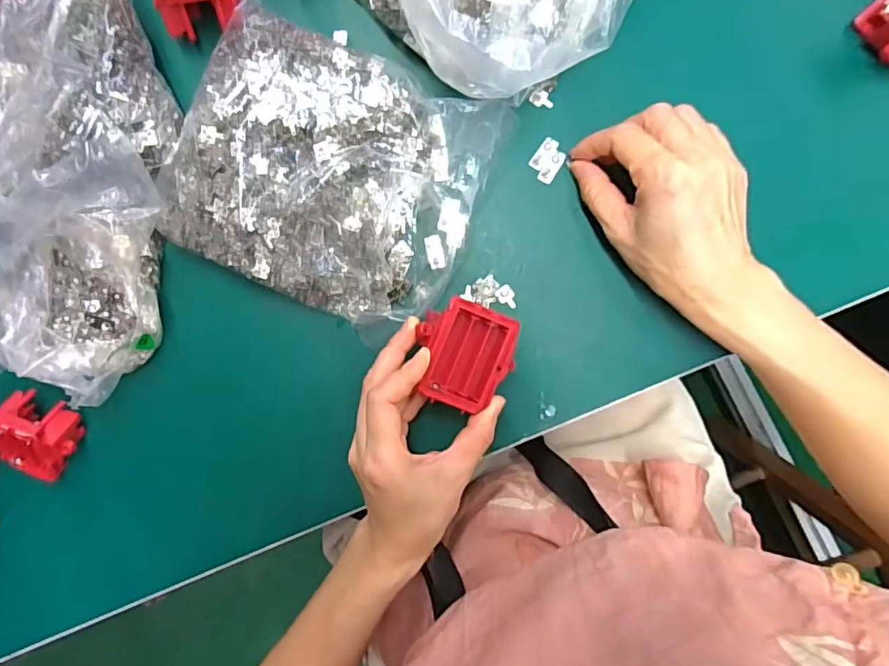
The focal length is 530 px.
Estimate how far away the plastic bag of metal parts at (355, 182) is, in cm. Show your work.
Edges: (185, 115), (467, 233)
True size ≈ 21.3 cm
Apparent size = √((467 - 185)² + (233 - 115)²) = 306 px
Depth = focal length · true size / apparent size = 530 · 21.3 / 306 = 36.9 cm
